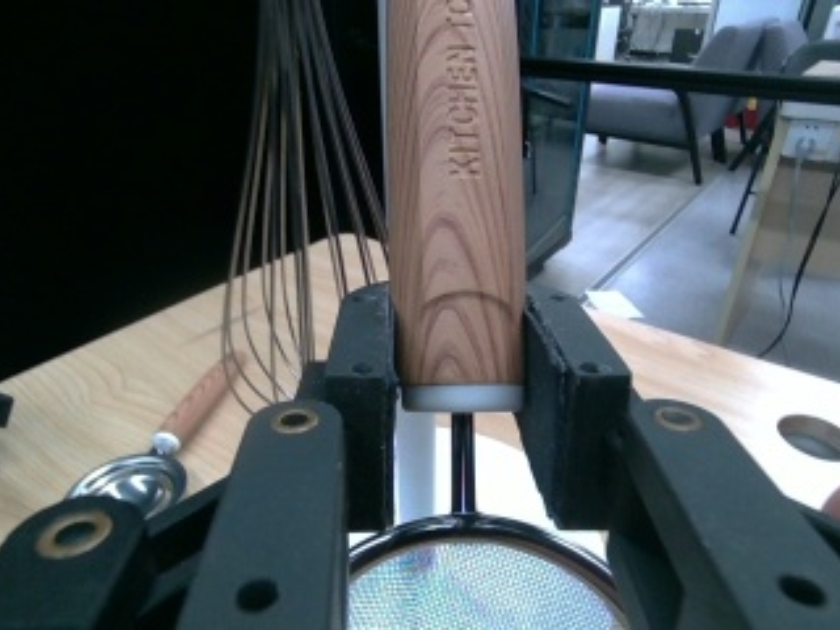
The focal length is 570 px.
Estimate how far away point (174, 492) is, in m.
0.349
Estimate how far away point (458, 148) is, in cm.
9.6
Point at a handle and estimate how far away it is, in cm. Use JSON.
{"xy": [455, 143], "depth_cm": 9.6}
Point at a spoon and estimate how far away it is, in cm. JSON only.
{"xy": [143, 479], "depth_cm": 36.2}
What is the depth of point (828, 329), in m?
1.746
